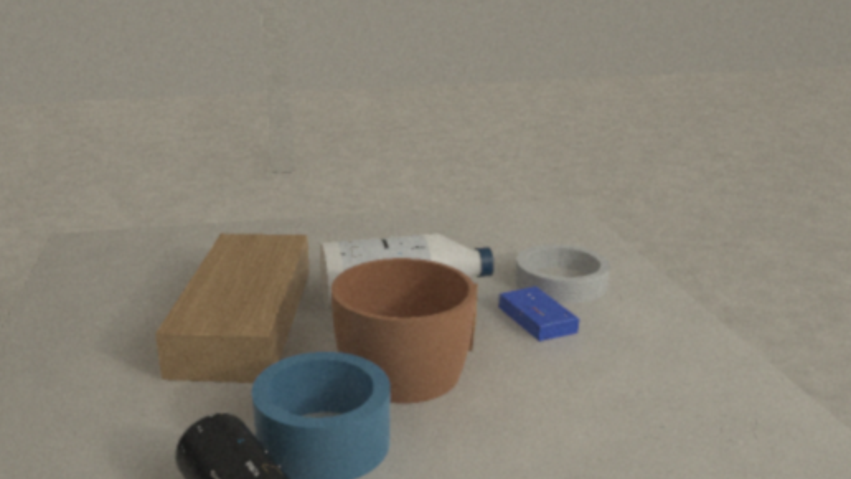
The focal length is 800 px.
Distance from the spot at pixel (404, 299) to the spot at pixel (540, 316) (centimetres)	12.8
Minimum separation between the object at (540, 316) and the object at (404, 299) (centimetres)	8.0
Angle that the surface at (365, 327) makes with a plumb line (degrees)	1
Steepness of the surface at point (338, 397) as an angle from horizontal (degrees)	90
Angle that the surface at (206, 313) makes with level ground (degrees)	0
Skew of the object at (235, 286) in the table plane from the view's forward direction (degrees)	0
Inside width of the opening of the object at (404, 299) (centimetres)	10.7
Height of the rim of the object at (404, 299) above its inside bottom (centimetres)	7.4
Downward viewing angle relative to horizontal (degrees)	22
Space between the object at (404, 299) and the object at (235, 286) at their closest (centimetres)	5.0
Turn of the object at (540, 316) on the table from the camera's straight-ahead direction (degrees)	26
